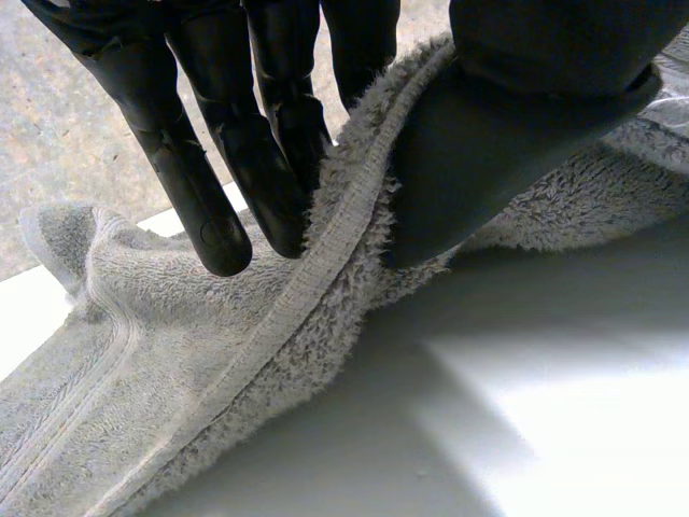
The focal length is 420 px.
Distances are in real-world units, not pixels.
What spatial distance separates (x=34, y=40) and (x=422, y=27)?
59.2 cm

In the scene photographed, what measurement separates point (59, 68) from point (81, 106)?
0.05 meters

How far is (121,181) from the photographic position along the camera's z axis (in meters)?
0.63

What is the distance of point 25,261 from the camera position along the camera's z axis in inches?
23.74

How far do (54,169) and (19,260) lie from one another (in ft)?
0.46

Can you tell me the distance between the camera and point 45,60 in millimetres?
552

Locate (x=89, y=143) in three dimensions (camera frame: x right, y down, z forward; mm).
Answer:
(-364, -169, 597)

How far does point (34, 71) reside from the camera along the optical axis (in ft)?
1.81

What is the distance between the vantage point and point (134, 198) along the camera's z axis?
0.64 m

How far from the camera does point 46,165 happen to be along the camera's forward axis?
22.98 inches

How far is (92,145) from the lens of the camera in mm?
599

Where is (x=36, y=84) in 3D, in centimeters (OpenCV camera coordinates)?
(-41.0, -23.5, 55.4)

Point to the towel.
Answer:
(215,366)

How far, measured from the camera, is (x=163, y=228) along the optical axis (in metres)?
0.59
